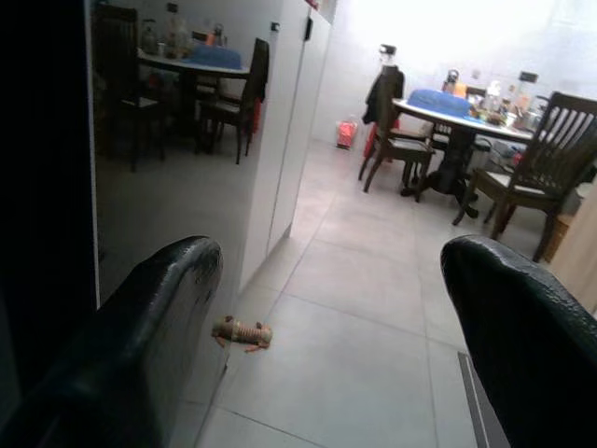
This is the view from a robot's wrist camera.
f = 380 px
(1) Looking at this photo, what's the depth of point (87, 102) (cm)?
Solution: 19.0 centimetres.
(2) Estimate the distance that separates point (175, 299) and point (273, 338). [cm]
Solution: 118.8 centimetres.
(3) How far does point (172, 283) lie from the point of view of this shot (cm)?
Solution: 7.2 centimetres.
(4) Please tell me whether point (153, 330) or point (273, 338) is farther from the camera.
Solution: Point (273, 338).
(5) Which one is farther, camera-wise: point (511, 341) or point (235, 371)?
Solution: Point (235, 371).
